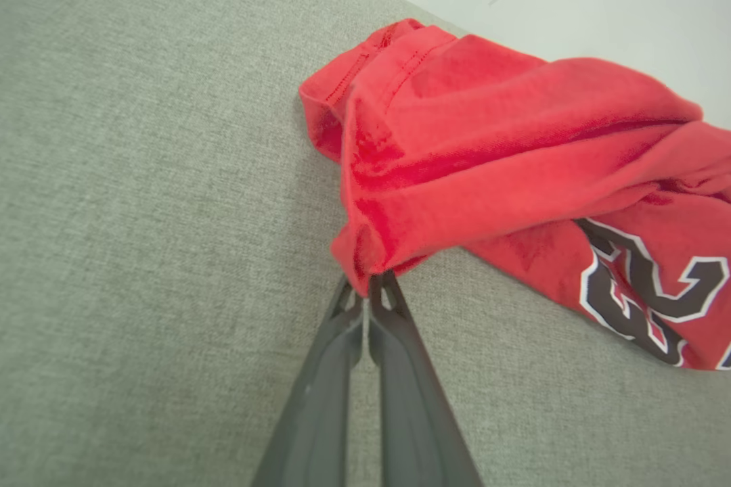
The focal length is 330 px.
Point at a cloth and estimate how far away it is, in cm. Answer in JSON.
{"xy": [529, 159], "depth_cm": 11.2}
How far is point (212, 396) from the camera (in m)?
0.091
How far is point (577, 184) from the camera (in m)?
0.114
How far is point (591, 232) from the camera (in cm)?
15.3
